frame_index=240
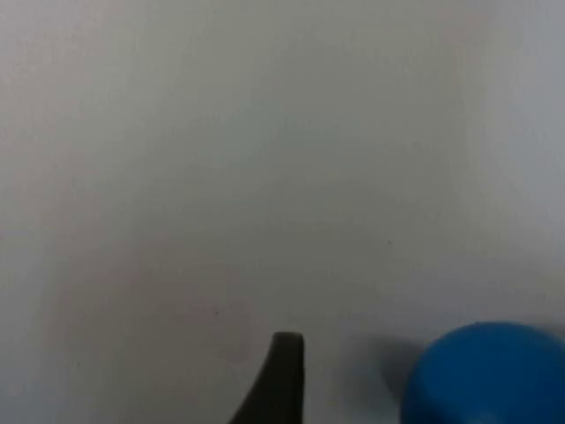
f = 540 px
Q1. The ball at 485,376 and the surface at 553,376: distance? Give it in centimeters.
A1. 1.2

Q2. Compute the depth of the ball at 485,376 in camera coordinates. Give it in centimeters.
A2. 10.1

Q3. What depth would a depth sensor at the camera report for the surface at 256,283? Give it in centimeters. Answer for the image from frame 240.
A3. 13.2

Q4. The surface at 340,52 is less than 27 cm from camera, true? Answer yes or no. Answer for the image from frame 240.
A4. Yes

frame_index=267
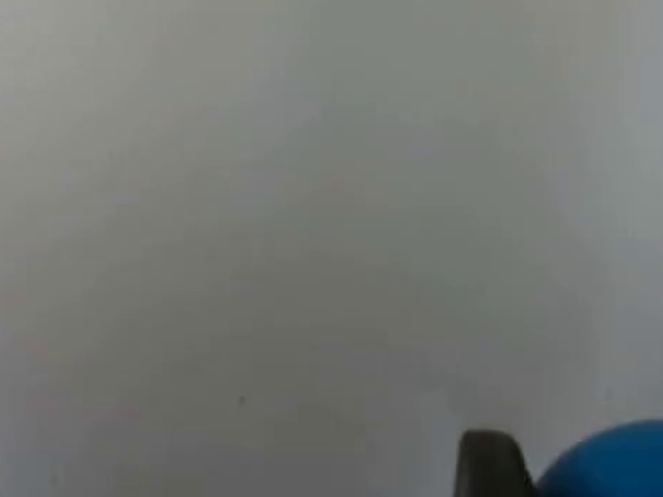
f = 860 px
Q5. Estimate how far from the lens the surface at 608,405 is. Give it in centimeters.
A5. 15.4

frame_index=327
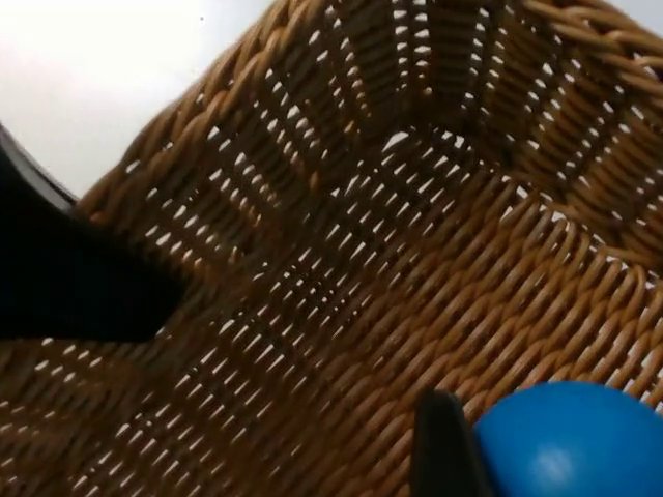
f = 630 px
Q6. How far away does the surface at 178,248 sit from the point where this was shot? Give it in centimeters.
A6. 20.5

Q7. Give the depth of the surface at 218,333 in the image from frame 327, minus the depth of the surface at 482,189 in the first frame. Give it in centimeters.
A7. 11.6

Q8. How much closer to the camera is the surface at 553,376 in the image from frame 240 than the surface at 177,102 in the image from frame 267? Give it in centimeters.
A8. 4.3

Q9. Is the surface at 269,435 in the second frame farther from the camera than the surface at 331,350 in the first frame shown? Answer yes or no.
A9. Yes

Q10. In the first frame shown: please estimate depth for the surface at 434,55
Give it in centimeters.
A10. 12.3

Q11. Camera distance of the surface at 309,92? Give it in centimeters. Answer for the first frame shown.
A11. 12.4

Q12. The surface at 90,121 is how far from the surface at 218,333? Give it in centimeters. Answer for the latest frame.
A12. 19.9

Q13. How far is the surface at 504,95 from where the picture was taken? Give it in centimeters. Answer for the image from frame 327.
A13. 22.4

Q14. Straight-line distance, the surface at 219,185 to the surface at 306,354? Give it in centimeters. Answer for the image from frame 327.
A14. 7.6

